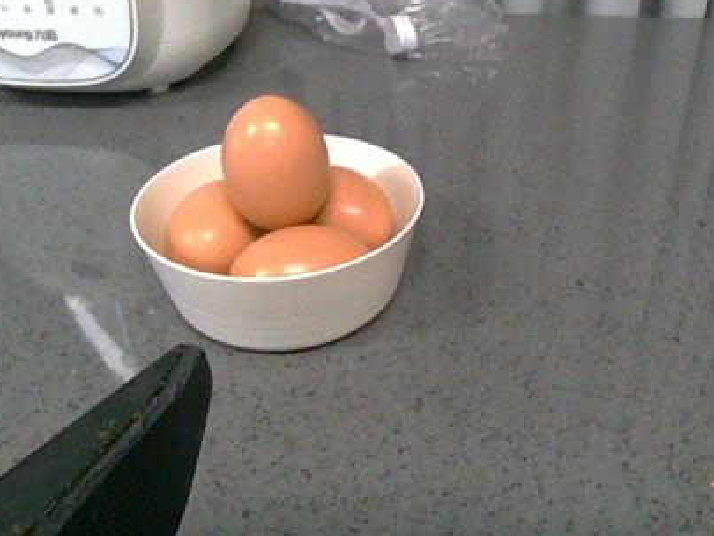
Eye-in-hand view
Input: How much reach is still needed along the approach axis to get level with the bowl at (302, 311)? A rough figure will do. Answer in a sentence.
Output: The forward distance from the fingertips along the tool axis to the bowl at (302, 311) is 13 cm.
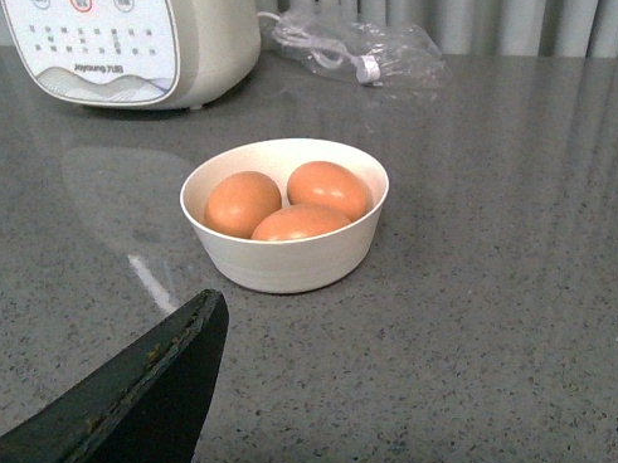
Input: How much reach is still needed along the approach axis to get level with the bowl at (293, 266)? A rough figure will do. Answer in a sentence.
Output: The forward distance from the fingertips along the tool axis to the bowl at (293, 266) is 13 cm.
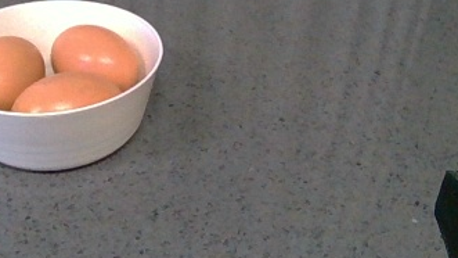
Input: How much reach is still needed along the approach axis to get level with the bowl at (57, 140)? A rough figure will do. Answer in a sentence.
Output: The forward distance from the fingertips along the tool axis to the bowl at (57, 140) is 13 cm.
